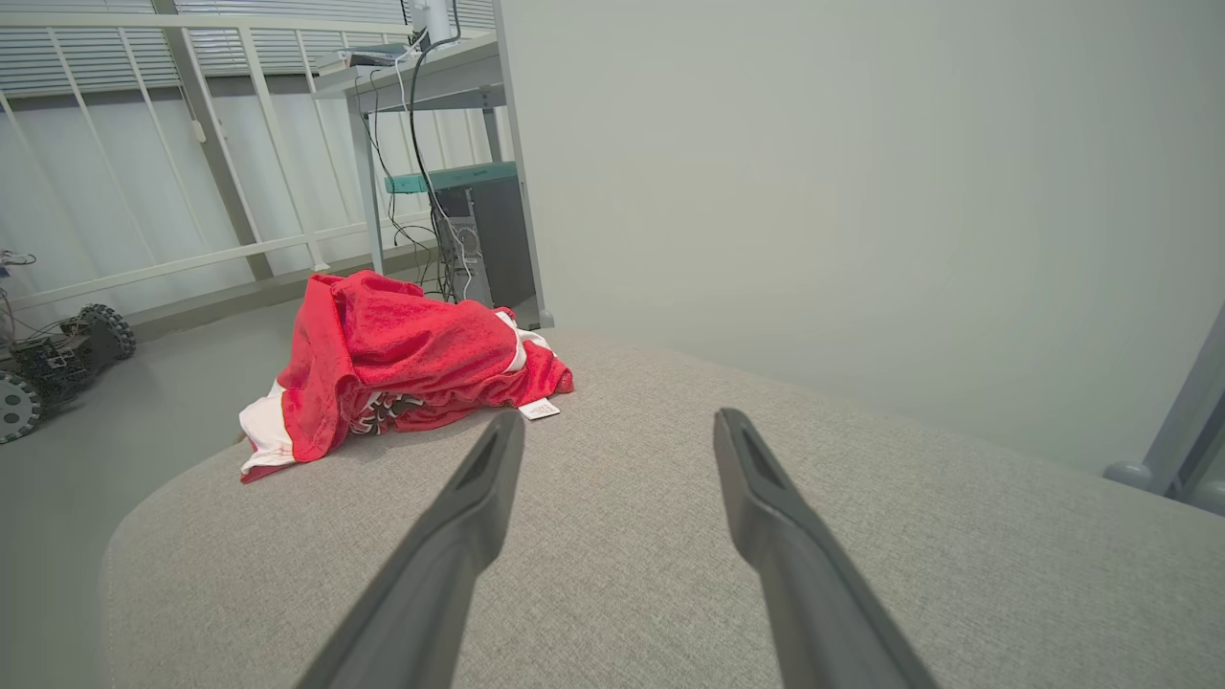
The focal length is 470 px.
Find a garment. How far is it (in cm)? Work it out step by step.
Location: (402, 352)
Edges: (362, 271), (407, 430)
Apparent size = sqrt((407 - 362)**2 + (430 - 271)**2) = 165 px
Physical size ~ 12.8 cm
Depth = focal length * physical size / apparent size = 470 * 12.8 / 165 = 36.5 cm
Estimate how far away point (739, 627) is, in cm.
20.2
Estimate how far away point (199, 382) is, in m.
1.486
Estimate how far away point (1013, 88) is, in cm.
42.1
